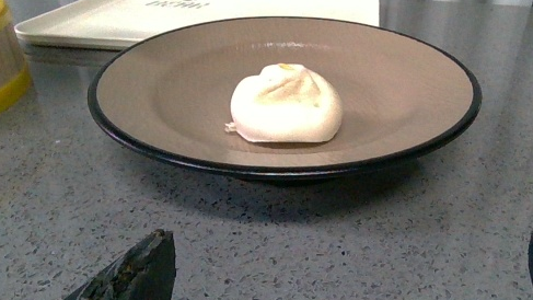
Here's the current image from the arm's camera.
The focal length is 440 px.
**What is the distance that the fingertips are from the plate at pixel (159, 99), in centimeters? Reply in plain English.**
Looks like 18.5 cm.

